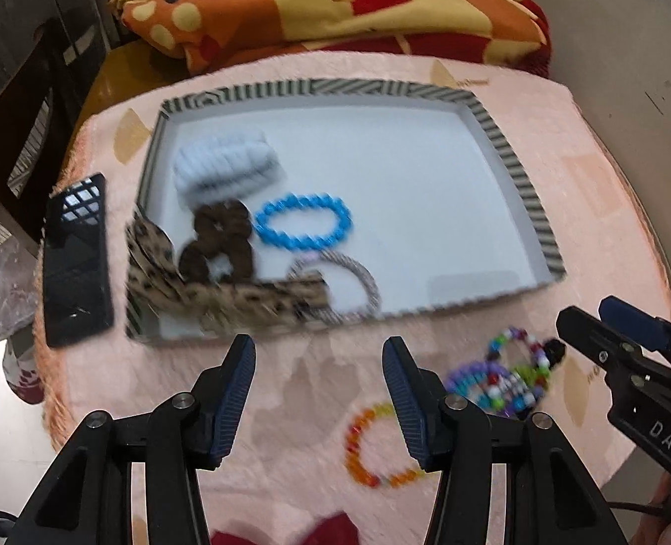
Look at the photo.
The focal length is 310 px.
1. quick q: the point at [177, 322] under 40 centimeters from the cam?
Yep.
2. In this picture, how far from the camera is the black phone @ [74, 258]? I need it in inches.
7.5 inches.
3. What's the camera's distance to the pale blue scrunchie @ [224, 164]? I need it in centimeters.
20.3 centimeters.
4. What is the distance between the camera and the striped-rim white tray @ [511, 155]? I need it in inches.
9.8 inches.
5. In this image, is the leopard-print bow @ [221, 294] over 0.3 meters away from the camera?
Nope.
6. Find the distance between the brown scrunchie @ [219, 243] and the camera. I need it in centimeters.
19.3 centimeters.
